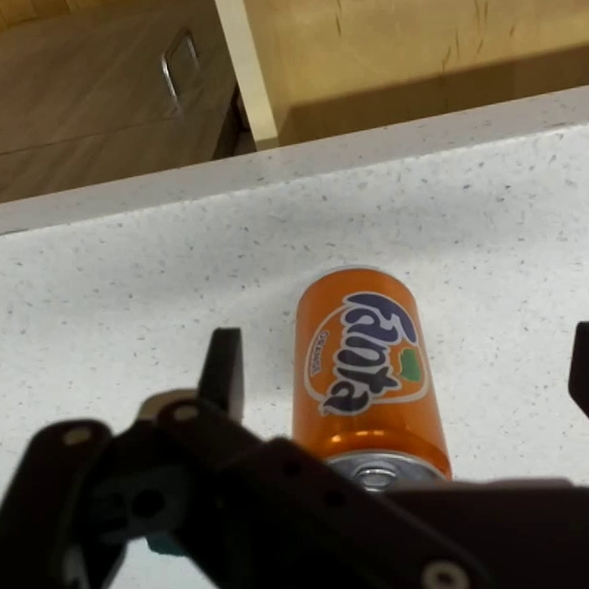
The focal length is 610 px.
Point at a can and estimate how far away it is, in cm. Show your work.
Location: (358, 355)
Edges: (294, 395), (429, 367)
Size in pixels = √((429 − 294)² + (395 − 367)²) = 138 px
True size ≈ 5.4 cm
Distance = focal length × true size ÷ size in pixels = 610 × 5.4 ÷ 138 = 23.9 cm
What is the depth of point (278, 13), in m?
0.361
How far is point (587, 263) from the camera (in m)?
0.273
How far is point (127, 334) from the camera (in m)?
0.307
